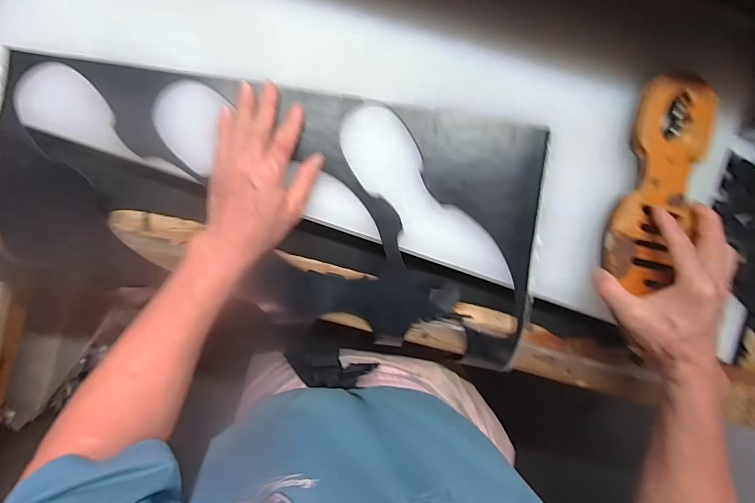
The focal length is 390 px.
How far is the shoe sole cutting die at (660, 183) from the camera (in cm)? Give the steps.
Endpoints: (689, 76), (632, 294)
Real size ≈ 24.0 cm
Size in the image = √((689 - 632)² + (294 - 76)²) = 225 px
Distance from the camera = focal length × real size / size in the image = 390 × 24.0 / 225 = 41.6 cm
